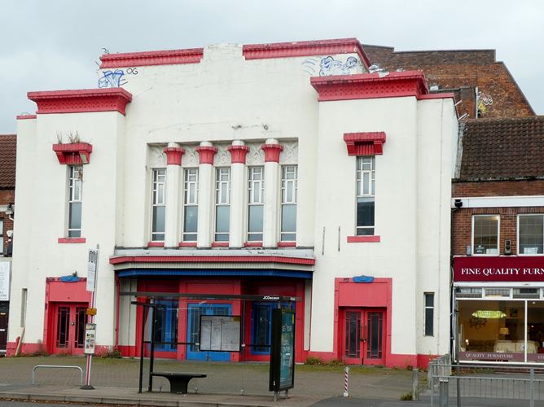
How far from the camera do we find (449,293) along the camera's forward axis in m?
31.6

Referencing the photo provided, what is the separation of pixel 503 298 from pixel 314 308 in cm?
648

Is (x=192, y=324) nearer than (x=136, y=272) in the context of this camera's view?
Yes

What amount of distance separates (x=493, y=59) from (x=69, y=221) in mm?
25136

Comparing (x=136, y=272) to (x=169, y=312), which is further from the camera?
(x=136, y=272)

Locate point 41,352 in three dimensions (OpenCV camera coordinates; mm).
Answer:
(-8727, 5618, 35062)

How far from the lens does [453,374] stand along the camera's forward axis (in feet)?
84.3

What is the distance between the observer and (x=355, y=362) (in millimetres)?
32250

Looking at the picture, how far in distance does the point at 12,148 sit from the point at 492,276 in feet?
70.0

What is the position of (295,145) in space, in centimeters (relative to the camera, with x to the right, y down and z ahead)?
(86, -215, 3431)

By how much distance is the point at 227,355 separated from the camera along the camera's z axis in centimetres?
2222

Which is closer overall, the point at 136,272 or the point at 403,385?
the point at 403,385

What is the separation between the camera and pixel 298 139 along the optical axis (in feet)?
111

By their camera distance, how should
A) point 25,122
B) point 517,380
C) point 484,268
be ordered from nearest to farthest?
point 517,380 → point 484,268 → point 25,122

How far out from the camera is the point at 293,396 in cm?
2231

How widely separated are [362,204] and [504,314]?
615cm

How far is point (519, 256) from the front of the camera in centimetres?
3120

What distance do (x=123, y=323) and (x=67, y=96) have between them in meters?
8.91

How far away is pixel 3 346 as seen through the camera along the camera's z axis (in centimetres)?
3753

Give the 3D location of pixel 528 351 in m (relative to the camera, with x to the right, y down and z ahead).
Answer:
(8.72, 5.02, 31.50)

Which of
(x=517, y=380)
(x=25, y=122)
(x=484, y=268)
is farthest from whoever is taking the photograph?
(x=25, y=122)

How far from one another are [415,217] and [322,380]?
7540 mm

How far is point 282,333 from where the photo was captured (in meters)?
21.3
